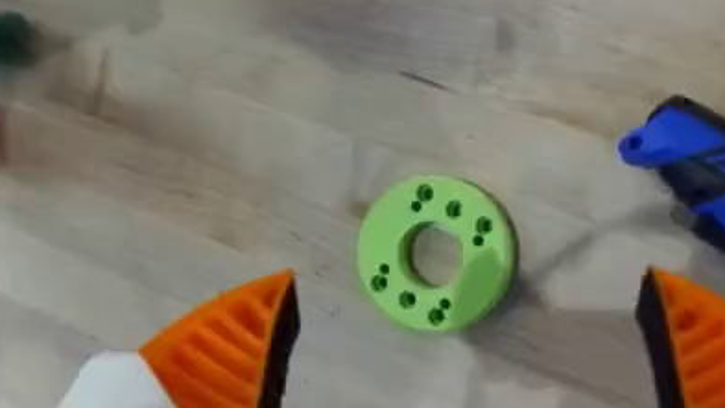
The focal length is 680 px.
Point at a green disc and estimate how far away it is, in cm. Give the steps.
Pixel: (425, 202)
Opposite edges: (358, 254), (515, 254)
Size in pixels = 515 - 358 = 157 px
Actual size ≈ 8.9 cm
Distance from the camera = focal length · actual size / size in pixels = 680 · 8.9 / 157 = 38.5 cm
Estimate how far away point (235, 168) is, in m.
0.426
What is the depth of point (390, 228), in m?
0.380
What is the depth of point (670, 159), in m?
0.333
